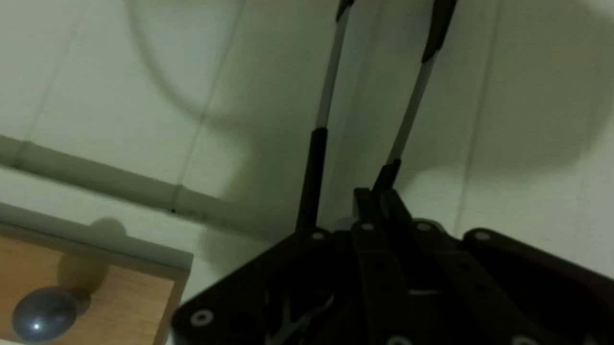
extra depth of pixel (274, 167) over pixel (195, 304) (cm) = 12.2
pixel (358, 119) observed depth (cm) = 22.3
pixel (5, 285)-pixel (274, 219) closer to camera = pixel (5, 285)
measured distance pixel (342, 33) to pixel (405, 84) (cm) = 5.3
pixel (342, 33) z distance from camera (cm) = 22.9
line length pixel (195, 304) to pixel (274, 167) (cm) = 12.8
